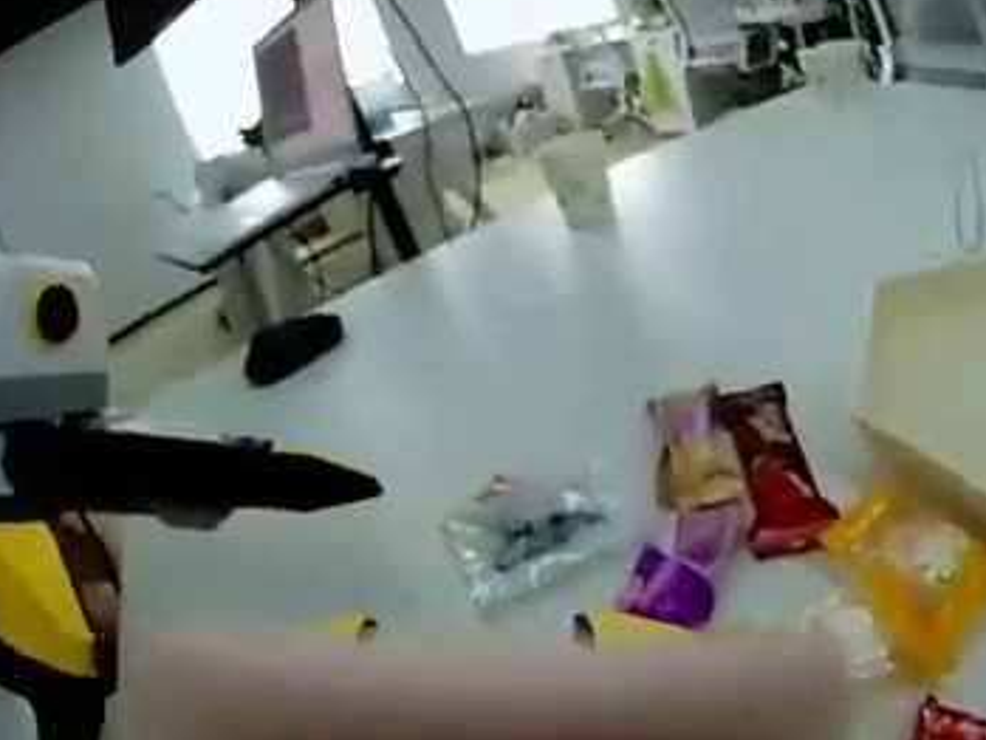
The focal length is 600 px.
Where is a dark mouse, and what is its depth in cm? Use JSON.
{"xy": [295, 343], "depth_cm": 51.4}
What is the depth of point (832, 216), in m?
0.434
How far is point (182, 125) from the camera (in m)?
3.521
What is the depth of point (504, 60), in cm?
456.3
